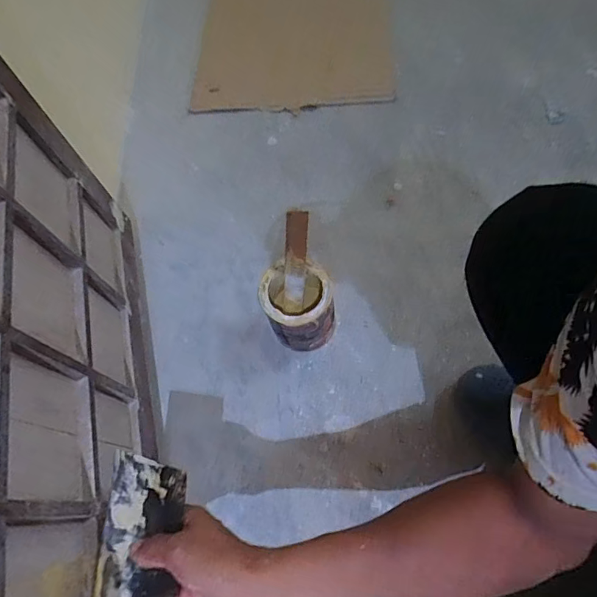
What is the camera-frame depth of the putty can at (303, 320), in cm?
68.6
